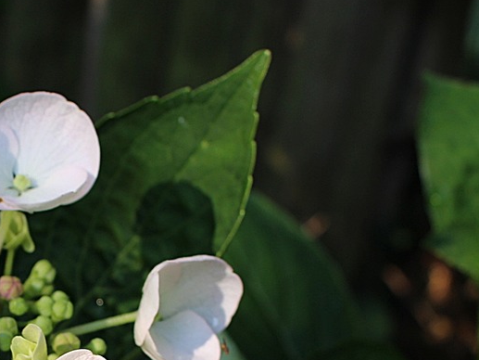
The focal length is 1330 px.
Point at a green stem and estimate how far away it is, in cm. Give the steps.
Position in the image: (102, 324)
Endpoints: (64, 330), (135, 315)
Size in pixels = √((135 - 64)² + (330 - 315)²) = 73 px
True size ≈ 1.4 cm
Depth = focal length · true size / size in pixels = 1330 · 1.4 / 73 = 25.5 cm
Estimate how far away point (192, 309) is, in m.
0.260
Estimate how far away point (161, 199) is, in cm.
27.5
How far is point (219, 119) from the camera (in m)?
0.269
